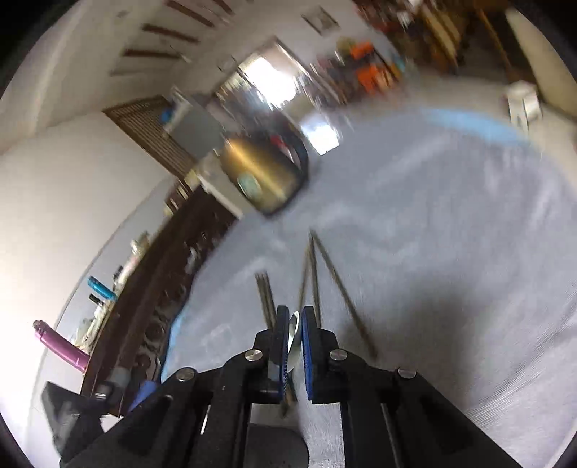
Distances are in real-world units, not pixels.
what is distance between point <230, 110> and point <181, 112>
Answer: Estimated: 1211 mm.
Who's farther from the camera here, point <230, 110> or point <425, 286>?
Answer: Point <230, 110> is further.
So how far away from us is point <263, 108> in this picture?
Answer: It's 3721 mm away.
